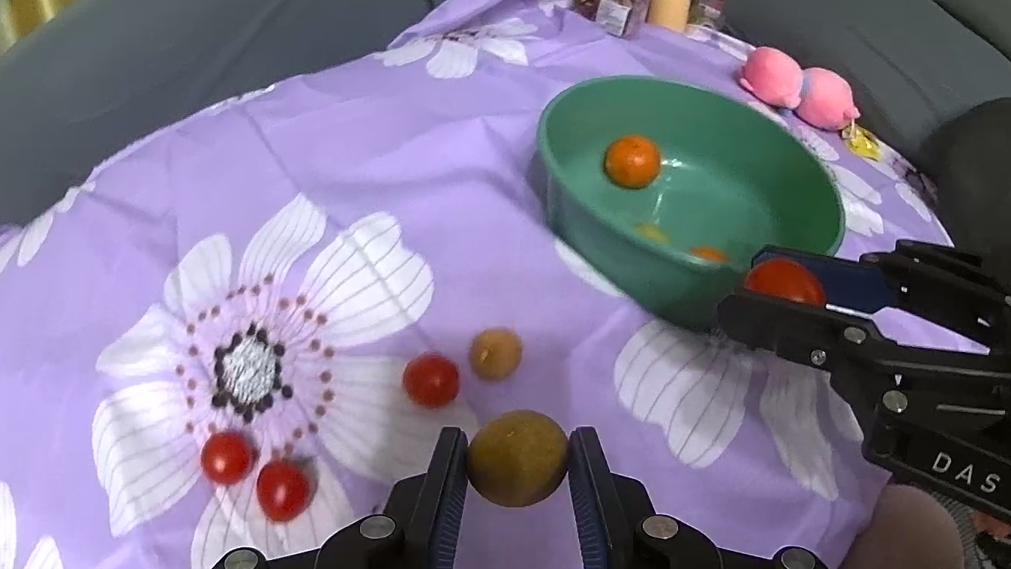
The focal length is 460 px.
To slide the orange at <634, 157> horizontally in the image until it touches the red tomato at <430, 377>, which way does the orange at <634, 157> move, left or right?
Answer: left
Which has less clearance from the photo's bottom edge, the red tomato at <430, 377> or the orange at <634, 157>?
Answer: the red tomato
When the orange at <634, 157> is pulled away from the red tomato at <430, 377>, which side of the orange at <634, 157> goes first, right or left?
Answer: right
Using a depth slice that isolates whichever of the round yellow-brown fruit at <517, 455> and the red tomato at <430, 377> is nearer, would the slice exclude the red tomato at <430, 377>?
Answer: yes
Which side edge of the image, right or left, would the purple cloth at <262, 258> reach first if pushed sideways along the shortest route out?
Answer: left
